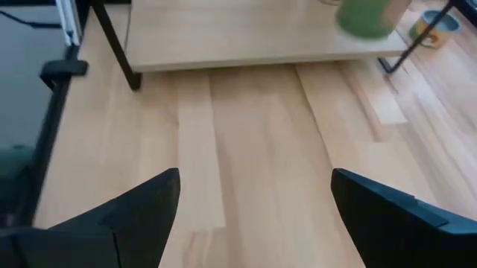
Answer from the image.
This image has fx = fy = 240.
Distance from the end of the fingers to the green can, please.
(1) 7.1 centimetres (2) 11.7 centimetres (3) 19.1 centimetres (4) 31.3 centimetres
(4) 31.3 centimetres
